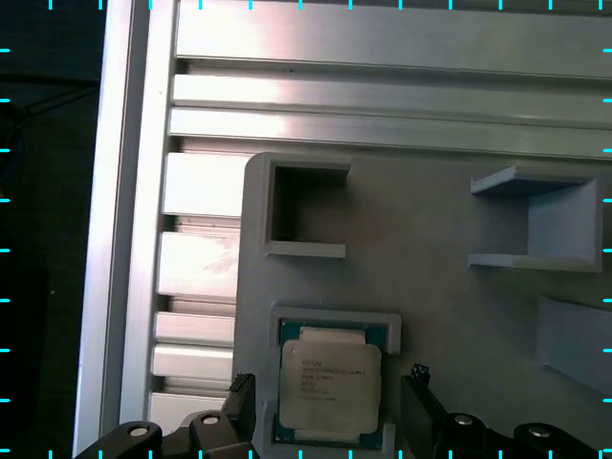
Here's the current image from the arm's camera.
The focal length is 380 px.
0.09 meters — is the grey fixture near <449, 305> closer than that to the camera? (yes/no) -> no
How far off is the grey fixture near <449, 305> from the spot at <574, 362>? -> 0.052 meters
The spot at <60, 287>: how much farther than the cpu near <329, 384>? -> 0.871 meters
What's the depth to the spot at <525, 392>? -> 0.175 meters
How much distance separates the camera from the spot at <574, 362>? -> 0.153 meters
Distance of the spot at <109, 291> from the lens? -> 0.188 meters
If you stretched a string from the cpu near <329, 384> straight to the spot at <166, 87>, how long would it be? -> 0.163 meters
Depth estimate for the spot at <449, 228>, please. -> 0.178 meters
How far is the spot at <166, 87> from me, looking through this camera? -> 0.190 meters
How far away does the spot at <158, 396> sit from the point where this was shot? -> 0.186 meters
